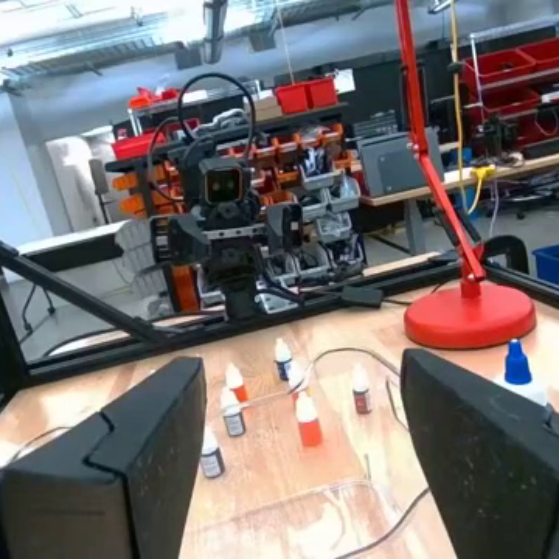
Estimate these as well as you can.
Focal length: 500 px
Prompt: Which way to the tiny bottle seen at (215, 463) from the tool tip, left or right?
Response: left

Prompt: How far past the fingertips, in the pointing direction, is the tiny bottle seen at (215, 463)?
Response: approximately 25 cm

